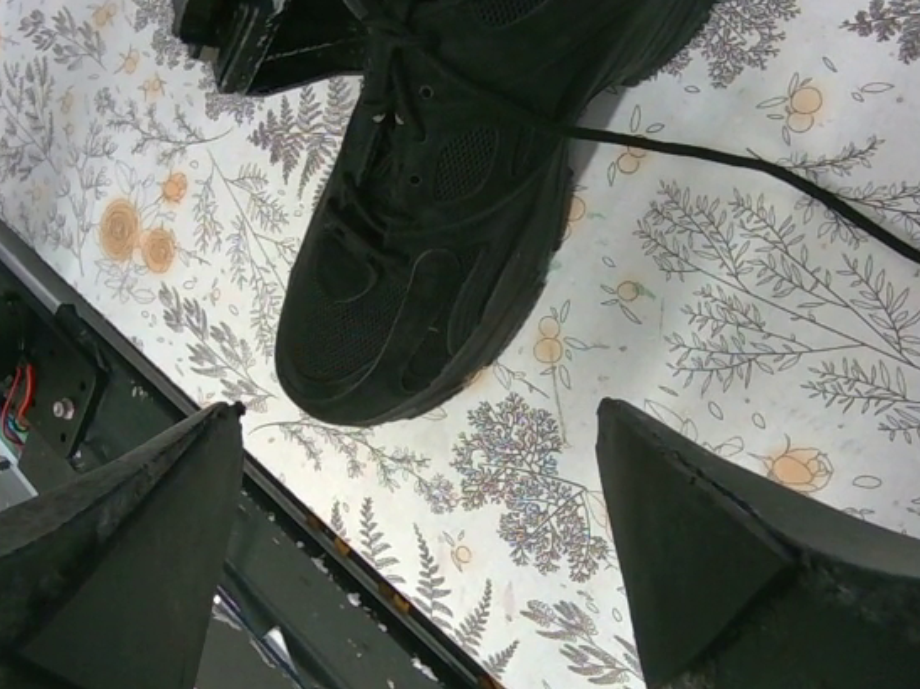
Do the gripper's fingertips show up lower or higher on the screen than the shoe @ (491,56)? Lower.
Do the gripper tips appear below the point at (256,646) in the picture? No.
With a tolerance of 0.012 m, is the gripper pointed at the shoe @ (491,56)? No.
